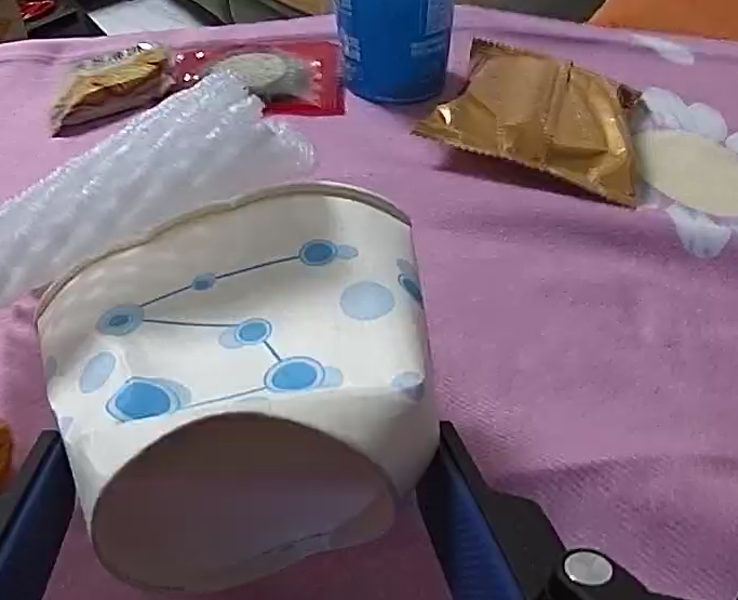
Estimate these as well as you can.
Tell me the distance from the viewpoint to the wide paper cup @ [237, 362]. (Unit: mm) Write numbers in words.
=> ninety-nine millimetres
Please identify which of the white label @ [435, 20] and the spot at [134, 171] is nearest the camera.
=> the spot at [134, 171]
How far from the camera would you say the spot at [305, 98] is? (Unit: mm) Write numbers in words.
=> two hundred eighty-four millimetres
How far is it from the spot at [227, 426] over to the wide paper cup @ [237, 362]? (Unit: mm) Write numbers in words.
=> twelve millimetres
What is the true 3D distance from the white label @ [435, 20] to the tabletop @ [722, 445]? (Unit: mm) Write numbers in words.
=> one hundred ninety-five millimetres
